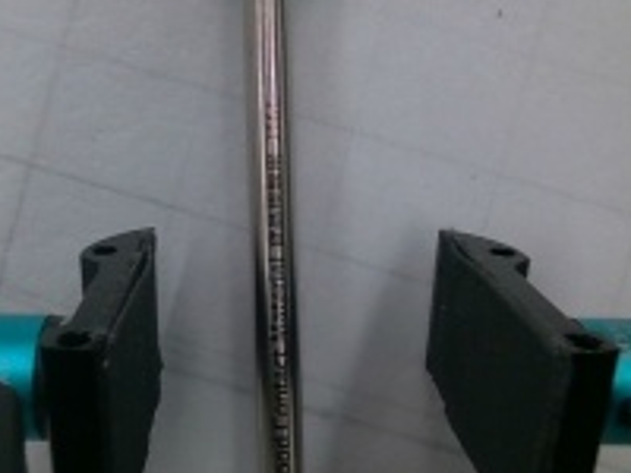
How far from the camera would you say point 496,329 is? about 0.079 m
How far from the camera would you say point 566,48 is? about 0.114 m
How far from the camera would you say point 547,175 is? about 0.113 m
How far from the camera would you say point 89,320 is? about 0.068 m
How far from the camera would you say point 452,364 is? about 0.090 m
